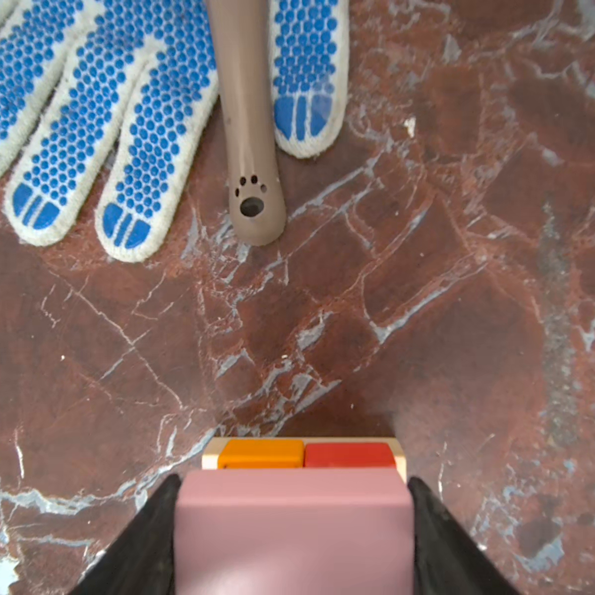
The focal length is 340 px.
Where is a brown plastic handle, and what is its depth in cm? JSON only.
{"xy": [257, 164], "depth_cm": 12.2}
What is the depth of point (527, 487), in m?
0.132
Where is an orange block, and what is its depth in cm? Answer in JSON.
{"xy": [244, 453], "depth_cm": 11.4}
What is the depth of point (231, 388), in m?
0.139
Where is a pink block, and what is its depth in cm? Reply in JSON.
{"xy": [287, 531], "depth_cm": 8.4}
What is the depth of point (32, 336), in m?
0.144
